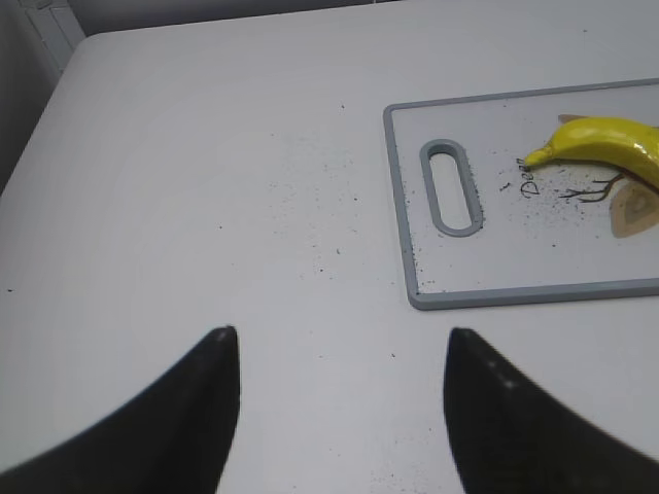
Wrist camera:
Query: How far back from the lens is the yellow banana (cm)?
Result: 40.5
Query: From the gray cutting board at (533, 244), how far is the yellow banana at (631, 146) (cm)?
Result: 11.4
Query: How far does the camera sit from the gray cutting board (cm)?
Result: 39.0
